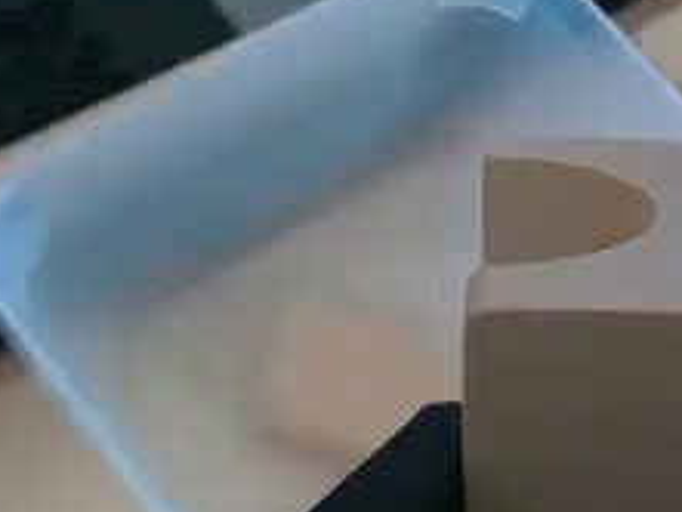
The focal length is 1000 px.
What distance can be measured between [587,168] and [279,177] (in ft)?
0.413

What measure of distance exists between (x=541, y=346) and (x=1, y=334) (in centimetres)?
17.7

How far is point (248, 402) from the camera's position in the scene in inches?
8.97

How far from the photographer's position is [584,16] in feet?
0.709

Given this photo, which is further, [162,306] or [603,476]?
[162,306]

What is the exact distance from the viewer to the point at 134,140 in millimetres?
187

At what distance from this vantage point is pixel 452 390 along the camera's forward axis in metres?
0.232

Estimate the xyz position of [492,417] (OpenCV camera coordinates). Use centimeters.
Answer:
(1.3, 1.4, 8.2)

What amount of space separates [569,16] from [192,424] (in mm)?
122

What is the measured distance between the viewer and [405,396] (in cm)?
23.1

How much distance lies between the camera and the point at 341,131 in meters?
0.236

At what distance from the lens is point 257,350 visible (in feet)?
0.764

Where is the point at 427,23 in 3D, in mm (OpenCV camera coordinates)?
(19, -51, 219)

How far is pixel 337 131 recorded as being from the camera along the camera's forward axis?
0.771 ft

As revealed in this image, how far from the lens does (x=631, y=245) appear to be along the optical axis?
0.094m

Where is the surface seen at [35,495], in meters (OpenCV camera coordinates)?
(-0.062, 0.050, 0.220)

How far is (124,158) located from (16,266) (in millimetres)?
27

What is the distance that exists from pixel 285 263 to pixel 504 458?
0.531 ft
